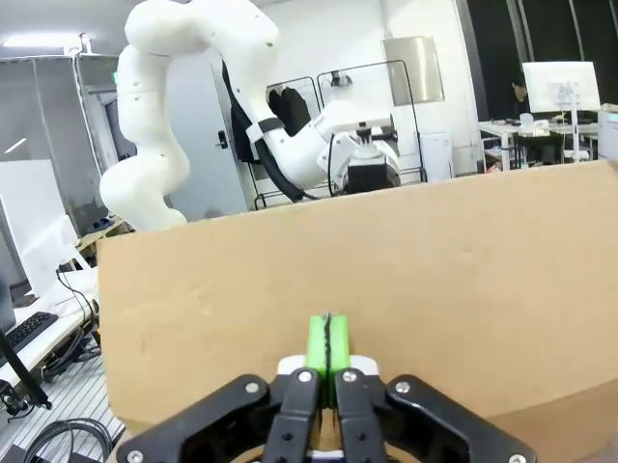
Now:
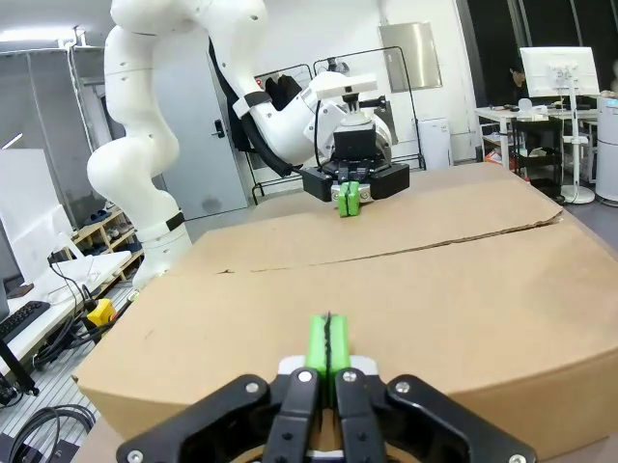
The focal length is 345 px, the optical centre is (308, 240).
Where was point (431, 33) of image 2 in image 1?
[434, 47]
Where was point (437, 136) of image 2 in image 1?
[439, 150]
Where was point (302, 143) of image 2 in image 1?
[315, 171]
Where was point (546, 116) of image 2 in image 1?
[547, 131]
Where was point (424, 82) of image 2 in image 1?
[426, 96]
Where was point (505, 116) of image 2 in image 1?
[507, 130]
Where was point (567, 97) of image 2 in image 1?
[568, 112]
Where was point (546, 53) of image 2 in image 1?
[548, 68]
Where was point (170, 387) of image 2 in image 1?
hidden
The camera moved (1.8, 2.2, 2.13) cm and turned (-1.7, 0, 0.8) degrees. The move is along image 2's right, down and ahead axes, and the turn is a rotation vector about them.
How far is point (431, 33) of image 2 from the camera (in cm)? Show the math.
Match in image 1: (434, 47)
Lens distortion: too large to triangulate
Estimated depth ~ 315.4 cm
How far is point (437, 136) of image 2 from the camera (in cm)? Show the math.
Match in image 1: (439, 150)
Lens distortion: too large to triangulate
Estimated depth ~ 343.0 cm
